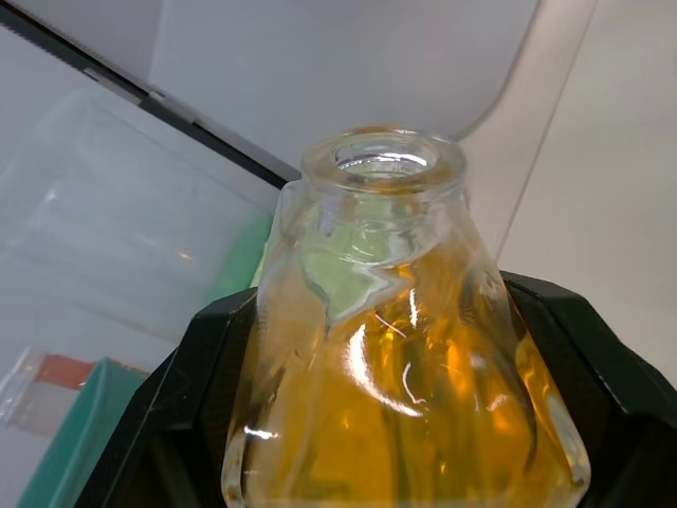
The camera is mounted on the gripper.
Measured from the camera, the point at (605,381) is 0.061 metres away.
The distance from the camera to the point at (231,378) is 0.069 metres.
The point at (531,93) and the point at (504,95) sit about 0.025 metres from each other.
